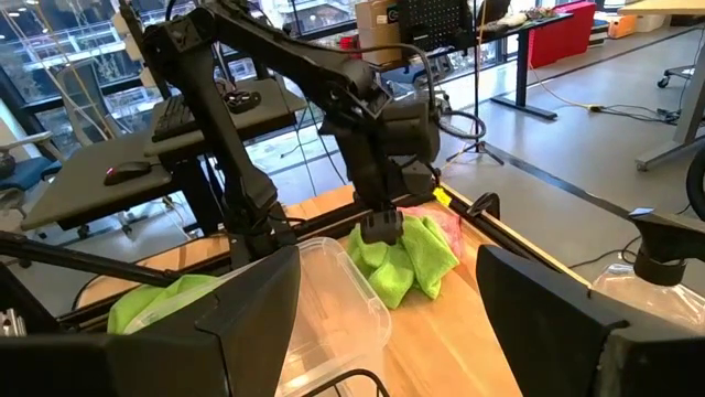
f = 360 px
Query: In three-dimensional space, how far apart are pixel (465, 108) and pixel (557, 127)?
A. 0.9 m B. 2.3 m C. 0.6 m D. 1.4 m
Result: A
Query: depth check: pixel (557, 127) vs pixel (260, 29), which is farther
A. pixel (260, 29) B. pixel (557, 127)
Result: B
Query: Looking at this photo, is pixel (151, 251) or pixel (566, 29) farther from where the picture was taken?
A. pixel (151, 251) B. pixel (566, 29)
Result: B
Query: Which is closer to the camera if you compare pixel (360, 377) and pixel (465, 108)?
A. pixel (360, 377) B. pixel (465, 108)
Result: A
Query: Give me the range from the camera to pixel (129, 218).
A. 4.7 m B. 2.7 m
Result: B
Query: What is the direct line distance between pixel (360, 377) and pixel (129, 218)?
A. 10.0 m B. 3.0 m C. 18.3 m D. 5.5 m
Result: B
